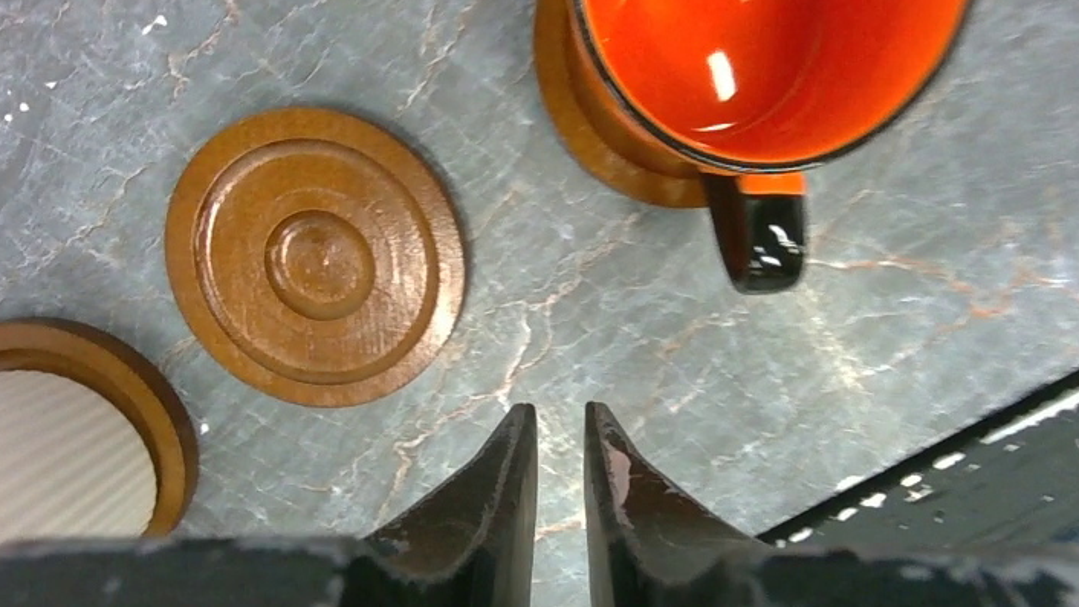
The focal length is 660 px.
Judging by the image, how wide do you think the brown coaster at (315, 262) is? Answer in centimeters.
Roughly 10.7 cm.
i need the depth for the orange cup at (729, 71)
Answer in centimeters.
The orange cup at (729, 71) sits about 22.2 cm away.
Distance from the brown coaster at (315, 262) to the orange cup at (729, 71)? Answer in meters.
Straight line: 0.161 m.
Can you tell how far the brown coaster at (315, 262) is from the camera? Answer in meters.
About 0.242 m from the camera.
